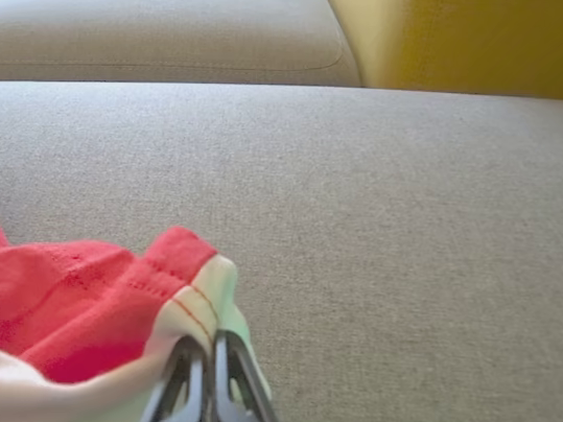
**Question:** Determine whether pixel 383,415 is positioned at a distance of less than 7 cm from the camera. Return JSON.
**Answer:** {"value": false}

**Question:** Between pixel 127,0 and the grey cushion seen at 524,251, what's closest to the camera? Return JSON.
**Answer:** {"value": "grey cushion seen at 524,251"}

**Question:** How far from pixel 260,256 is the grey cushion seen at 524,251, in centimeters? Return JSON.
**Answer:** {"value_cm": 11.8}

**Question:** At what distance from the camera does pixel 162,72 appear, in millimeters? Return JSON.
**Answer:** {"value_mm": 596}

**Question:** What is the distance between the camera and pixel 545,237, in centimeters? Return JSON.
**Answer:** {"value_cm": 25.6}

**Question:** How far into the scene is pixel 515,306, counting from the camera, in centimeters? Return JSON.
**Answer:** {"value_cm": 21.3}

